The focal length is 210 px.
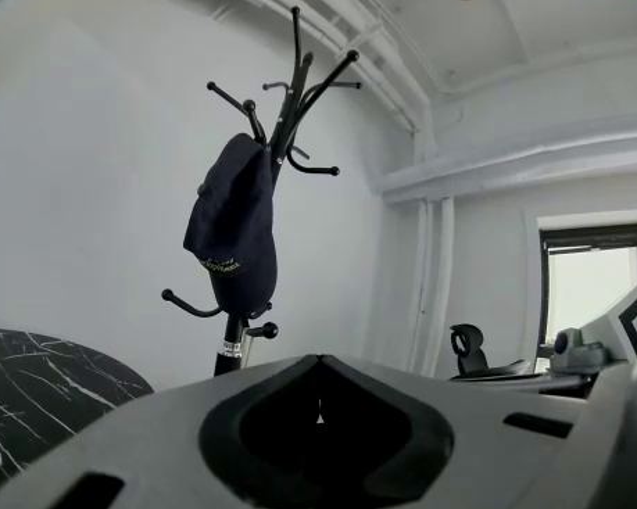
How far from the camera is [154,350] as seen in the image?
706mm

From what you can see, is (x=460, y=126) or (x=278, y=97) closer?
(x=278, y=97)

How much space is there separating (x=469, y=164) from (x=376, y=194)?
0.745m

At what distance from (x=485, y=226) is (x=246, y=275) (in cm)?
164.6

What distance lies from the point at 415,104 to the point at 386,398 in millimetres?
2157

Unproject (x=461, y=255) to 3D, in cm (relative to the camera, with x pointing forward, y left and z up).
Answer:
(134.5, -103.2, -1.1)

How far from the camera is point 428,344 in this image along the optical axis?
1295mm

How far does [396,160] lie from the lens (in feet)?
5.947

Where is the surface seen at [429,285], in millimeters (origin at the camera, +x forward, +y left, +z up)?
(1405, -802, -222)

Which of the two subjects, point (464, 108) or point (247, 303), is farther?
point (464, 108)

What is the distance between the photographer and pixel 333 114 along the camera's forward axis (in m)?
1.394

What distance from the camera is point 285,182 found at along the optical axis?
3.755 ft

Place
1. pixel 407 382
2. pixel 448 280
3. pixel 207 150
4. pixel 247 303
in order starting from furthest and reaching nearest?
pixel 448 280 > pixel 207 150 > pixel 247 303 > pixel 407 382

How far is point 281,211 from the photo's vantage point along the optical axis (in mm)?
1124

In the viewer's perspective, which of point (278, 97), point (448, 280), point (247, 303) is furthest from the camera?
point (448, 280)

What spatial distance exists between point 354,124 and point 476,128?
3.324 ft

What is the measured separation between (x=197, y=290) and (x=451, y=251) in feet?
5.237

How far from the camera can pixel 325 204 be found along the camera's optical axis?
132.2cm

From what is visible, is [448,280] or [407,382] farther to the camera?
[448,280]

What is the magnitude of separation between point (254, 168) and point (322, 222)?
1024 mm

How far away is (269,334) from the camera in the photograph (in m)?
0.251

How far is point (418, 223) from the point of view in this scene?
1568 mm

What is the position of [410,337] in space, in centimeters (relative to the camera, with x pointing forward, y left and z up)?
(140.0, -66.7, -60.9)
